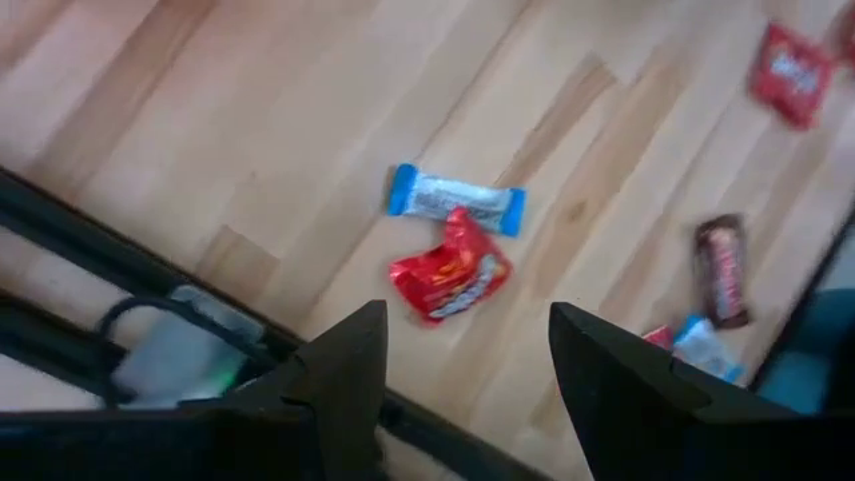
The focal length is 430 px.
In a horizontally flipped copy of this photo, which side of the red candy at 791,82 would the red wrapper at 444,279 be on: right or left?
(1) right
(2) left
(1) right

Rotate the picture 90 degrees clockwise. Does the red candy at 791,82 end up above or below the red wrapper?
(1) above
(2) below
(2) below

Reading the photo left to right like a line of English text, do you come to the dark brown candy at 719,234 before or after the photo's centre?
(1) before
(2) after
(2) after

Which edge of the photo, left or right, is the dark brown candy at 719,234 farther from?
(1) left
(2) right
(1) left

